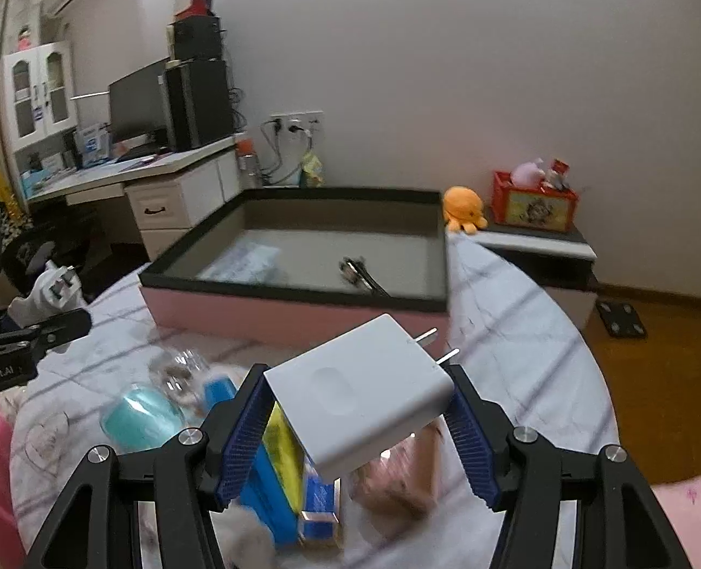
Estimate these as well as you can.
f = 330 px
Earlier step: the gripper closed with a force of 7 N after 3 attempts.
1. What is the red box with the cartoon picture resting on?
A low cabinet by the wall.
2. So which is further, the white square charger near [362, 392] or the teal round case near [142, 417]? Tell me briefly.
The farther one is the teal round case.
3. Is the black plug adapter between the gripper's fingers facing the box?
The adapter is white, not black.
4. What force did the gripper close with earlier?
7 N
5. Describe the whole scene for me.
A black gripper holds a white plug adapter above a white marbled table scattered with small colourful items. Behind them on the table is an open pink box with a dark rim and a few things inside. Further back are a desk with a monitor, a wall socket with cables, and a low cabinet with toys nearby.
